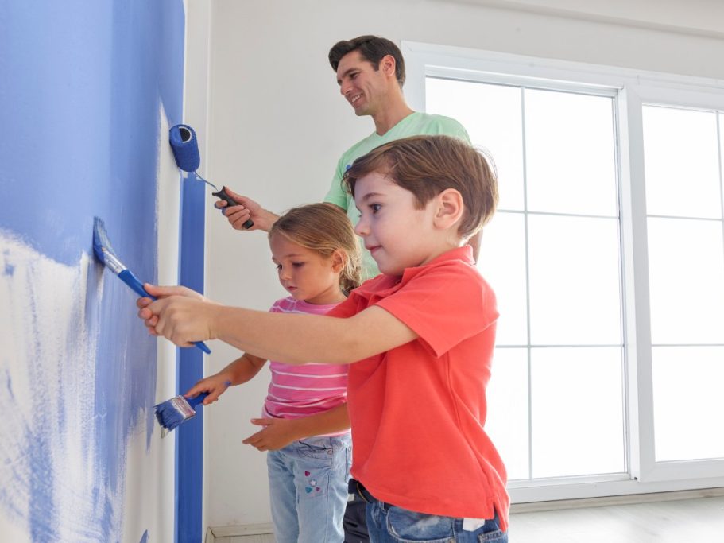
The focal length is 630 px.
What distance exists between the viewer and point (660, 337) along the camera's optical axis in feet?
8.97

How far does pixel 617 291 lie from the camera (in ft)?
8.89

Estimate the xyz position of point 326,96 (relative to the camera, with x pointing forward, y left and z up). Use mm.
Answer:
(2327, 133, 651)

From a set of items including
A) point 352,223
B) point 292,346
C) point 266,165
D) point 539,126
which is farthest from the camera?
point 539,126

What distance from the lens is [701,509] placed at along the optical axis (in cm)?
252

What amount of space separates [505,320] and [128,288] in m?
2.10

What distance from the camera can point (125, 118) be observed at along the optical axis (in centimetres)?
63

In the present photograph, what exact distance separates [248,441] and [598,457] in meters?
1.95

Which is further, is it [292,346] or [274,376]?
[274,376]

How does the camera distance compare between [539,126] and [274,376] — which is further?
[539,126]

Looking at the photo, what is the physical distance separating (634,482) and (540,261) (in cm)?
99

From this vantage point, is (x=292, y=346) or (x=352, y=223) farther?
(x=352, y=223)

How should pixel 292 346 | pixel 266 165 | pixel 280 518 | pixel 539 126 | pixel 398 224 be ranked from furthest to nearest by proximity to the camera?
pixel 539 126
pixel 266 165
pixel 280 518
pixel 398 224
pixel 292 346

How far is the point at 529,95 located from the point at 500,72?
0.67ft

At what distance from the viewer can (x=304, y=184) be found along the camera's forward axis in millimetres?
2275

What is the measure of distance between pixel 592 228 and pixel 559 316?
42 cm

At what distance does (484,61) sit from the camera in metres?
2.52

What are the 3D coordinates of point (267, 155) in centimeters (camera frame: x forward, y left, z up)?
(226, 34, 42)

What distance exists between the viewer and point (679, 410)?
108 inches

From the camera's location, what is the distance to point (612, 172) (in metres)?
2.76

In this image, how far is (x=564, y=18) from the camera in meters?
2.62

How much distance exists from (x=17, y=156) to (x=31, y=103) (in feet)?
0.13

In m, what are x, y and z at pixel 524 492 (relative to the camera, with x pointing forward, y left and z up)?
(2.47, -0.64, -0.87)
